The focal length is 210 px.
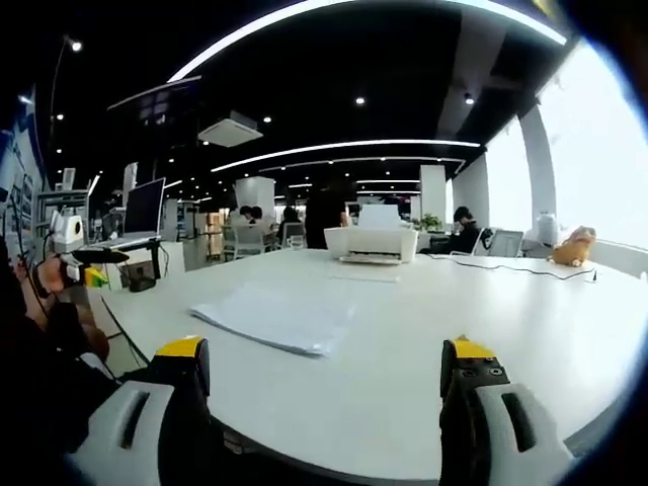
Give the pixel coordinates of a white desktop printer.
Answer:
[371, 243]

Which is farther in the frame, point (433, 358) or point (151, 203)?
point (151, 203)

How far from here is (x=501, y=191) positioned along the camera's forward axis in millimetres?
2896

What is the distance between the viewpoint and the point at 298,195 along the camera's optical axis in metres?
6.201

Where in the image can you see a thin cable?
(505, 264)

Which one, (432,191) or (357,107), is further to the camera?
(432,191)

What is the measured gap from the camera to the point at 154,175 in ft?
2.447

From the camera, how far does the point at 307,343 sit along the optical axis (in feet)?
0.978

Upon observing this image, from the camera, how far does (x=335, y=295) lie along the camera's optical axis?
0.525 meters

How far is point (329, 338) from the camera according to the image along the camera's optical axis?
315 mm

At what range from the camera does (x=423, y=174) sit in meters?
5.243

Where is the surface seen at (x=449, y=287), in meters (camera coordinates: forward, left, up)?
(0.536, -0.361, -0.118)

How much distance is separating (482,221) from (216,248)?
261.59 inches

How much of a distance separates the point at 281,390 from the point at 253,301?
29.8cm

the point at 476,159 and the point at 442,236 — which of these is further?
the point at 476,159

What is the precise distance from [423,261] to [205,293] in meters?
0.885

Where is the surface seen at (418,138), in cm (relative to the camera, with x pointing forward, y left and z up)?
(365.2, -192.0, 220.7)

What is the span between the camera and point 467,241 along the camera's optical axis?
2.293m

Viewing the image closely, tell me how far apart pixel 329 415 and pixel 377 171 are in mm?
6263
